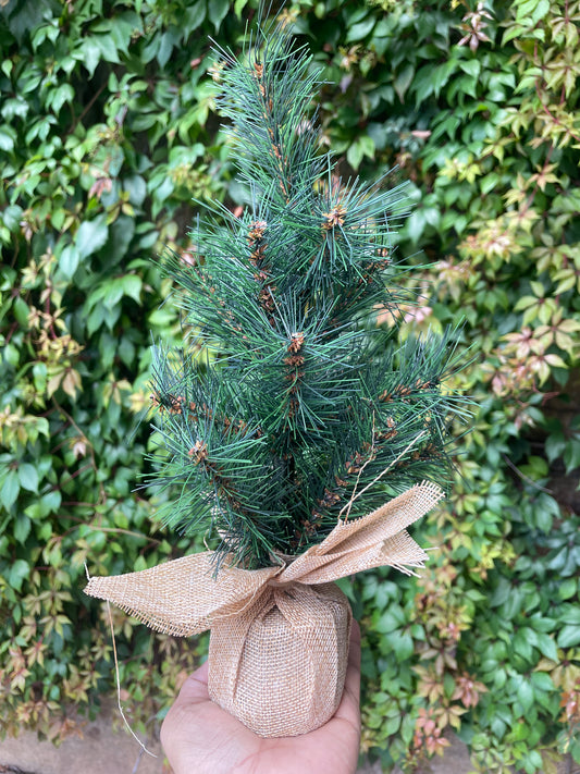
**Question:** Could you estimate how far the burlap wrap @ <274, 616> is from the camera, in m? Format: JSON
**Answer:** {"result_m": 0.448}

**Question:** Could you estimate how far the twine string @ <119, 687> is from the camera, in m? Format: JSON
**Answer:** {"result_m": 0.424}

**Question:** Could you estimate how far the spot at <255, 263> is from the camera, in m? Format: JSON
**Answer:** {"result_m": 0.404}

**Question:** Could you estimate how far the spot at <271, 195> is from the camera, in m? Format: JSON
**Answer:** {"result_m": 0.436}

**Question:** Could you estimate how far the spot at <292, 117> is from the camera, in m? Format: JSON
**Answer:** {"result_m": 0.434}

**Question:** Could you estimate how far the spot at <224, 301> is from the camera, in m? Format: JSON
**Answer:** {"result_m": 0.432}

